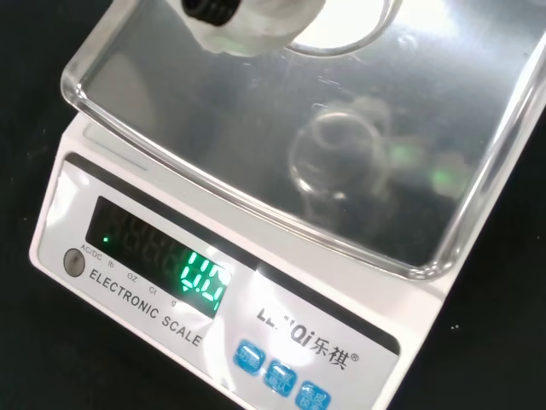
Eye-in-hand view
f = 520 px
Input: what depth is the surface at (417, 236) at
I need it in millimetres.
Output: About 195 mm.
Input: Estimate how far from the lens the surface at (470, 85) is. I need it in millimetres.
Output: Around 209 mm.
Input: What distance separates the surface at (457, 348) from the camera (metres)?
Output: About 0.248 m from the camera.
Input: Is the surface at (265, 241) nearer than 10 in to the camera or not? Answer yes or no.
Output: Yes
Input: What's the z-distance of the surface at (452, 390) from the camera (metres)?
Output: Estimated at 0.243 m.
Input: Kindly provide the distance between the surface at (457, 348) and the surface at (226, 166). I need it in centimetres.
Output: 13.9 cm
